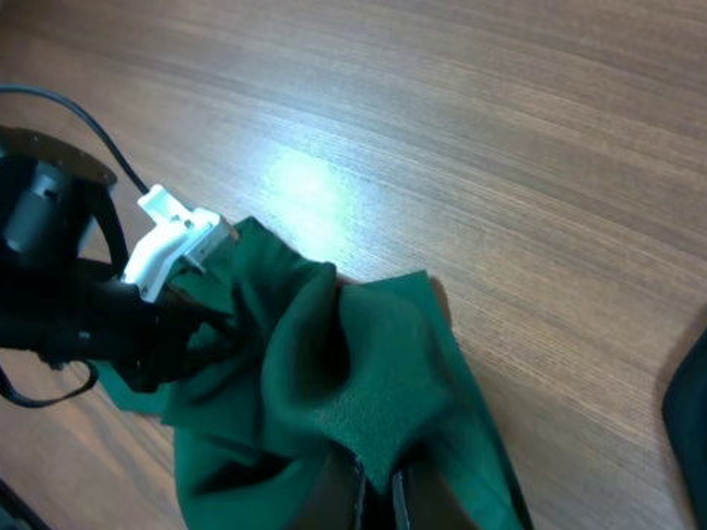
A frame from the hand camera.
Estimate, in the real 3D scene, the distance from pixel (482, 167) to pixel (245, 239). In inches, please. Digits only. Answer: 9.2
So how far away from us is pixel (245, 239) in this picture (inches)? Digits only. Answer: 18.4
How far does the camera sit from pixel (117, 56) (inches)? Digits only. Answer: 24.6
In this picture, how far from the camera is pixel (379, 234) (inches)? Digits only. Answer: 17.6
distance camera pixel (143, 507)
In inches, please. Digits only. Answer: 18.3
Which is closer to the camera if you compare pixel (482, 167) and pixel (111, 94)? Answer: pixel (482, 167)
